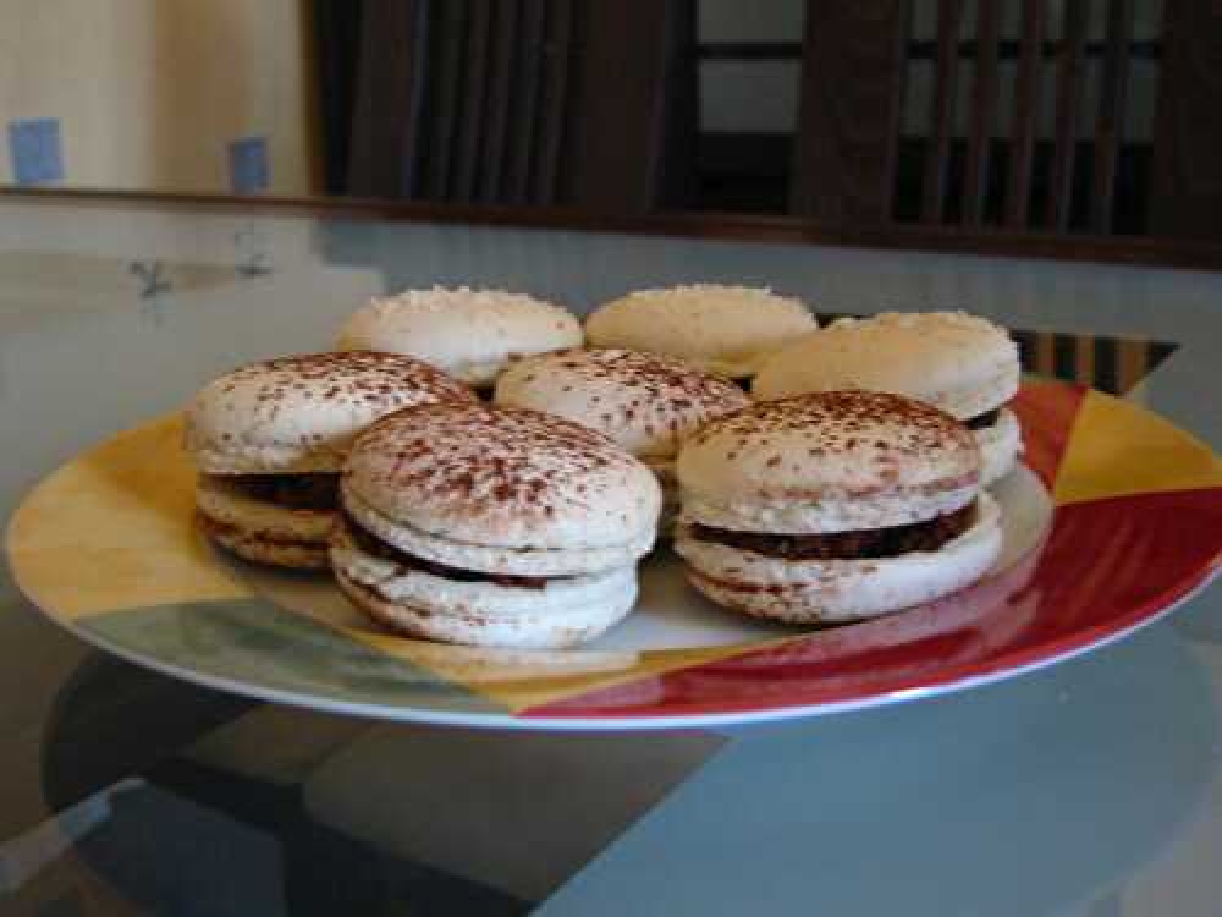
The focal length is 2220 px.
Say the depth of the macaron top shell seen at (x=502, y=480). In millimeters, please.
338 mm
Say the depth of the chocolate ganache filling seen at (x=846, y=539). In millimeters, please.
351 mm
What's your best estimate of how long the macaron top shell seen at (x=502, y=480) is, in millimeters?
48 mm
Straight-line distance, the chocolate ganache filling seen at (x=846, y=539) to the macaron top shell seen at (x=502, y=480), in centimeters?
5.6 cm
